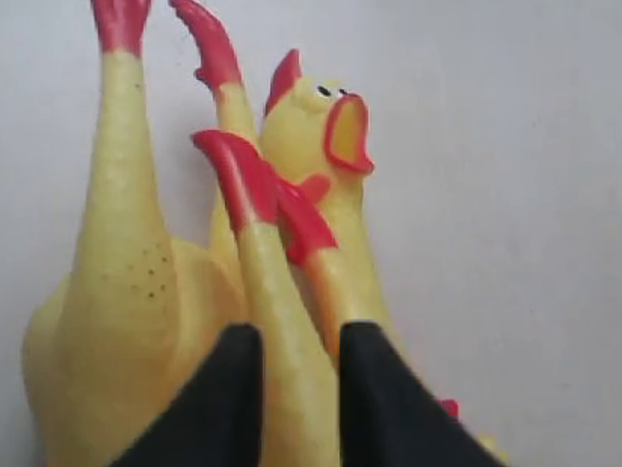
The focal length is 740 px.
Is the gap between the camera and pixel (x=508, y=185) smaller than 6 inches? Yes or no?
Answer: no
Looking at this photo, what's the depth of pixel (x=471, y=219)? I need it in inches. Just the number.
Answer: 13.9
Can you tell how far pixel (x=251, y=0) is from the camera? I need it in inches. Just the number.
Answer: 14.4
